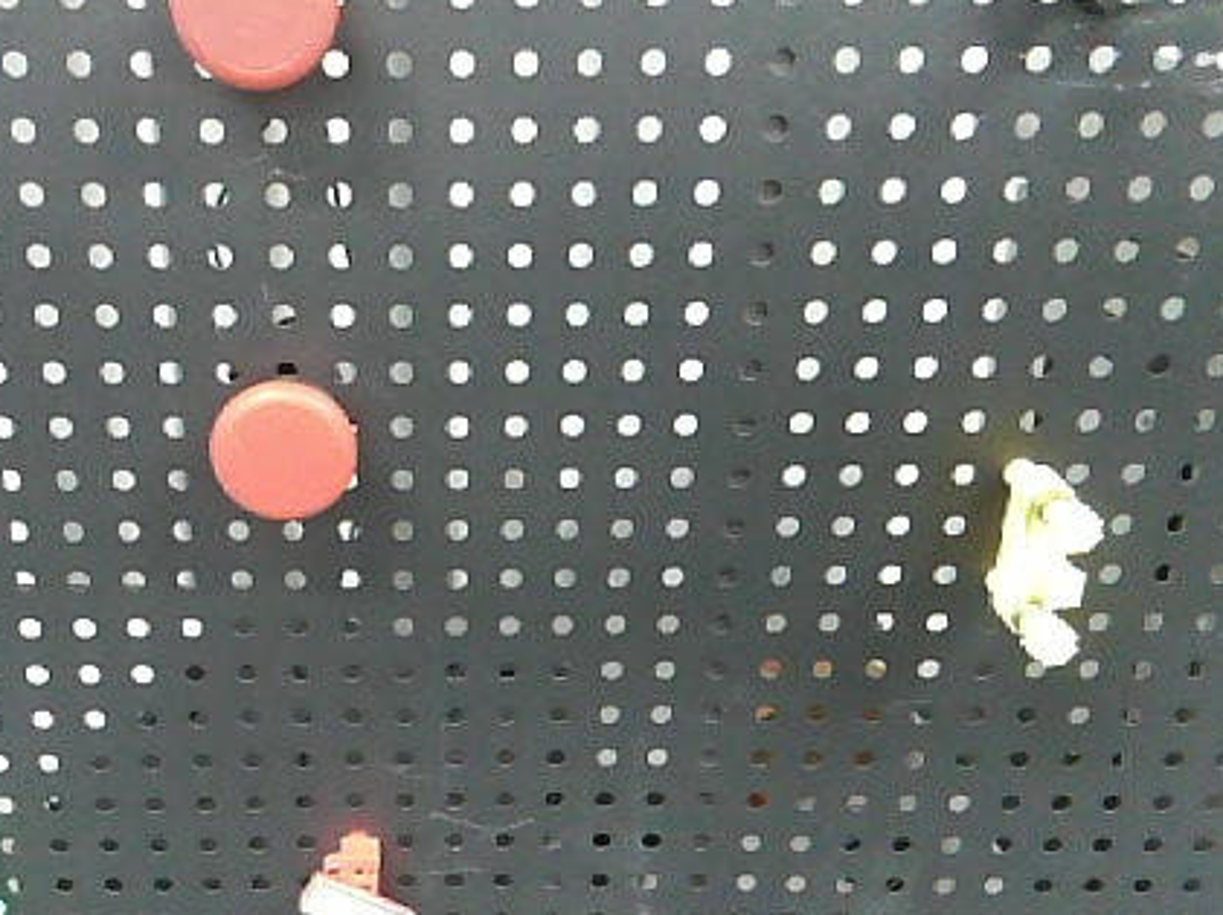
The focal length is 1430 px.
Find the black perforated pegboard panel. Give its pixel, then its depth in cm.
(155, 582), 41.7 cm
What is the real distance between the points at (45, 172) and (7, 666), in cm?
14.6
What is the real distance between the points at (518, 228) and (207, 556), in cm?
12.8
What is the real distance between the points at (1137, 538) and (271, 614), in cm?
25.3
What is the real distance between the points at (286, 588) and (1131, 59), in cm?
26.1
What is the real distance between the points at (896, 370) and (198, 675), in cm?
21.9
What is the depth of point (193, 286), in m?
0.380
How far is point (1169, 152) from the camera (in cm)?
36.5
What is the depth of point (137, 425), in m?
0.395
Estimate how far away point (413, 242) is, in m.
0.374
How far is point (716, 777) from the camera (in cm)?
44.9
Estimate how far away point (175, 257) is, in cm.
37.6
